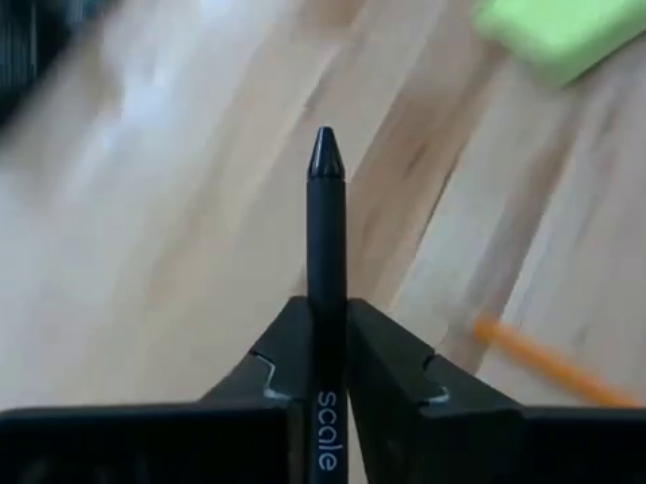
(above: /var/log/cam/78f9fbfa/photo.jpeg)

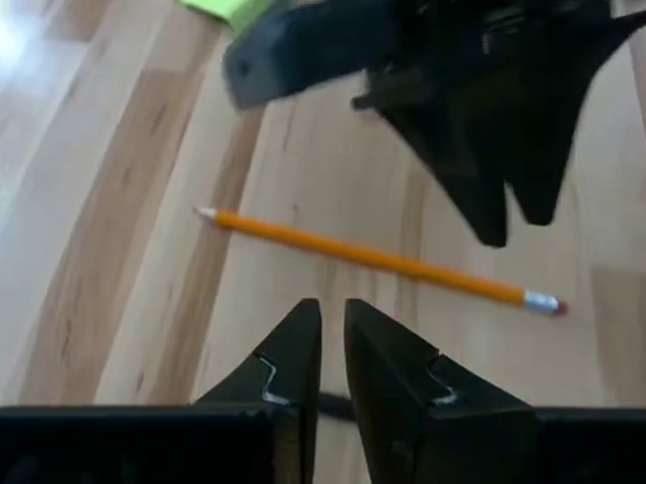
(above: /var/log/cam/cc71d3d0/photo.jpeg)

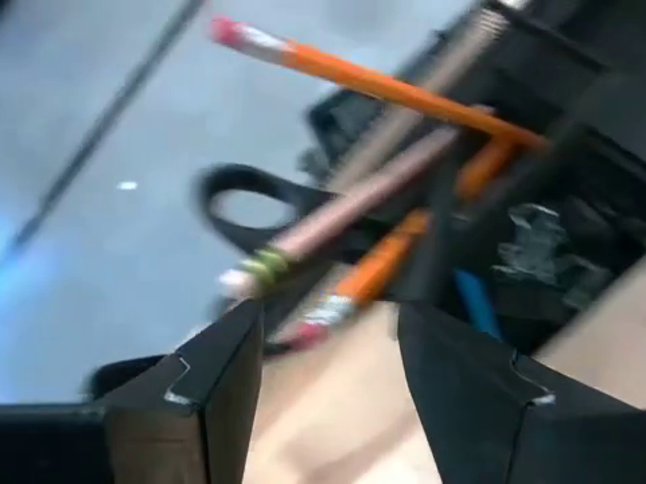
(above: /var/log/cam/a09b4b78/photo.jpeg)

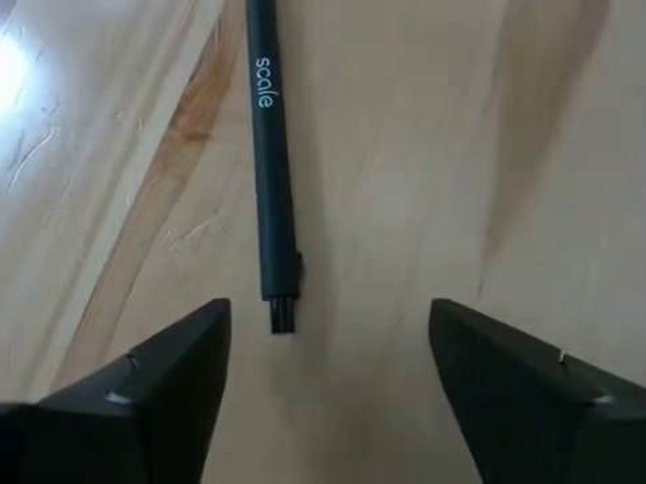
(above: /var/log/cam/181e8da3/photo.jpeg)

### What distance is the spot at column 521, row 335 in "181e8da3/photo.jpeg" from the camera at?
8.5 cm

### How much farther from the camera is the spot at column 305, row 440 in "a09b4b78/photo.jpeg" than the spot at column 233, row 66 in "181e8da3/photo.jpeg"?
11.2 cm

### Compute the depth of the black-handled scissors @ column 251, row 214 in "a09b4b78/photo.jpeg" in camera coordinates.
130.9 cm

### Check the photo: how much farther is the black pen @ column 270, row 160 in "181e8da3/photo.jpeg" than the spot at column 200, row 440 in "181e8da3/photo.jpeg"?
5.0 cm

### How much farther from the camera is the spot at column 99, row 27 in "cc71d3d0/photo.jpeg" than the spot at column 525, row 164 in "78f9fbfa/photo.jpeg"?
9.0 cm

